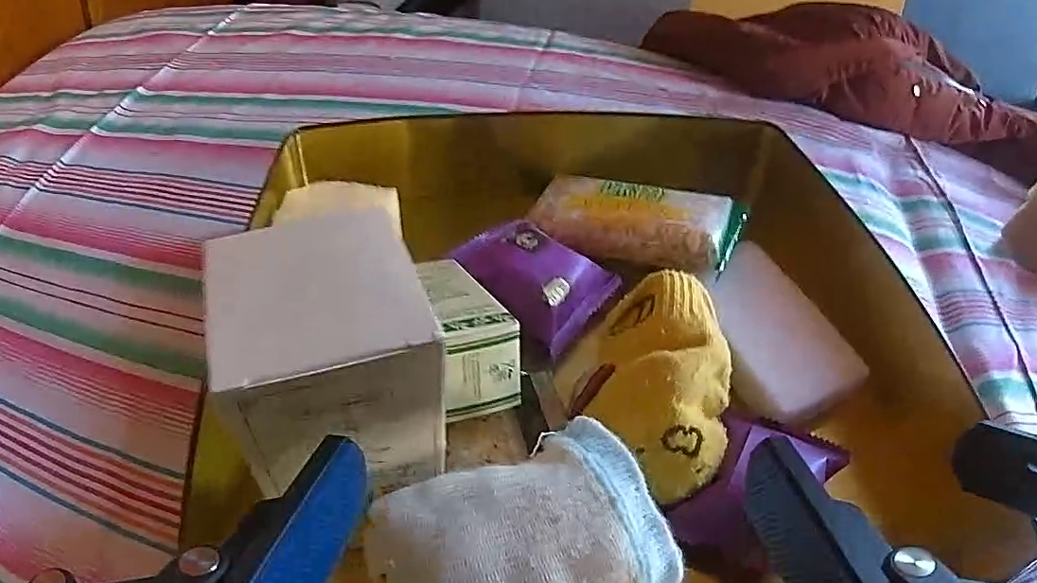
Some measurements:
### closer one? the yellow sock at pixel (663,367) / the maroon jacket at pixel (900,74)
the yellow sock

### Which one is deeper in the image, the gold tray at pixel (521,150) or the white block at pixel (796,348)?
the gold tray

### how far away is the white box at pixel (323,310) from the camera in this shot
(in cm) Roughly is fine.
12 centimetres

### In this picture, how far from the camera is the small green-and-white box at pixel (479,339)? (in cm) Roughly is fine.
17 centimetres

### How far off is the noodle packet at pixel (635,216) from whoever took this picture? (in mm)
269 millimetres

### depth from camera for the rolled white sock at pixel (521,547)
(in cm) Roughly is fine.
13 centimetres

